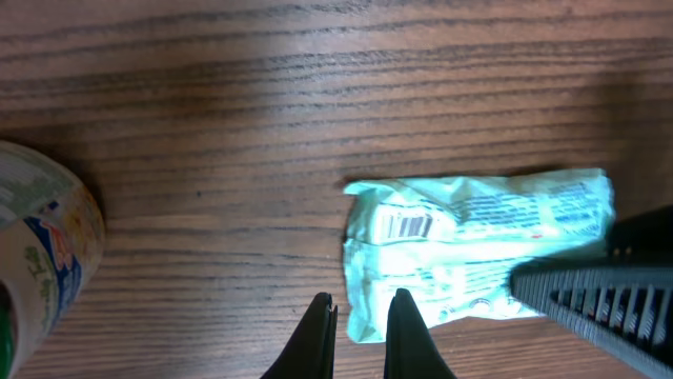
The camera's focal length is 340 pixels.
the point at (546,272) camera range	15.3 cm
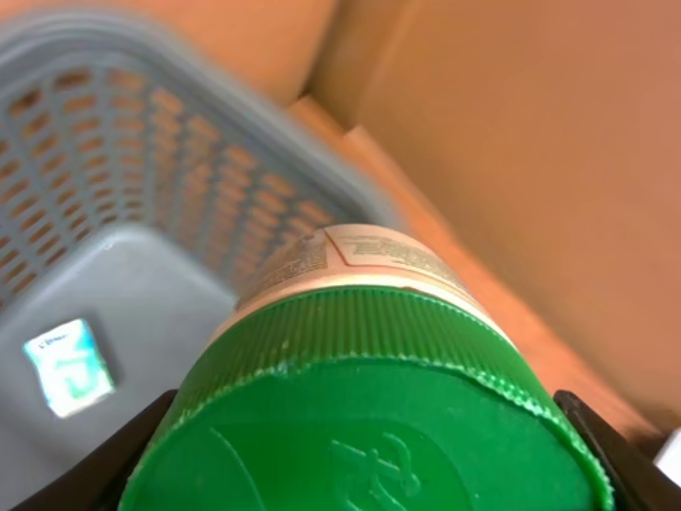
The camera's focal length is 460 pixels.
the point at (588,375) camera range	65.6 cm
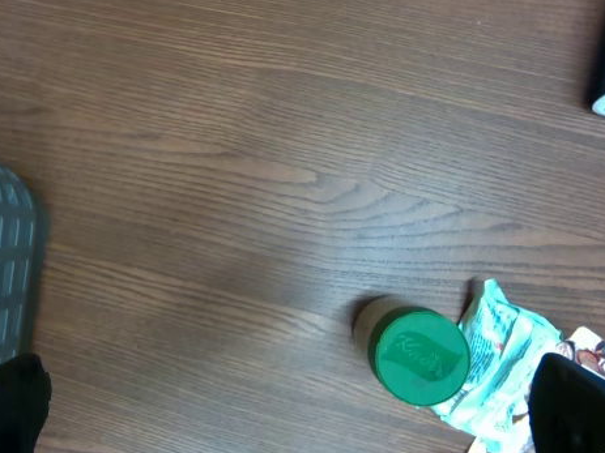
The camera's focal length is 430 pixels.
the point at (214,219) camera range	37.8 cm
